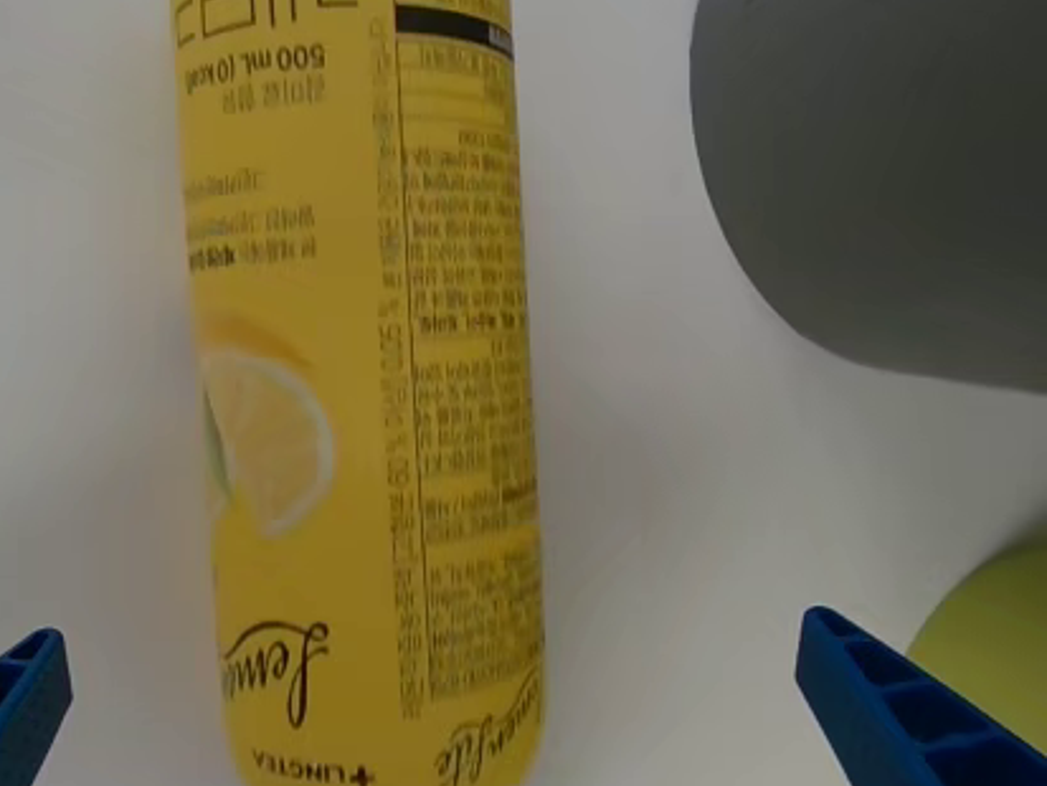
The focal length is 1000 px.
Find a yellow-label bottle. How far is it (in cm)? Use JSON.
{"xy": [348, 100], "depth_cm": 16.0}
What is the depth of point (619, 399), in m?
0.25
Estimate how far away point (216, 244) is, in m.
0.17
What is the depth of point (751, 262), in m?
0.26
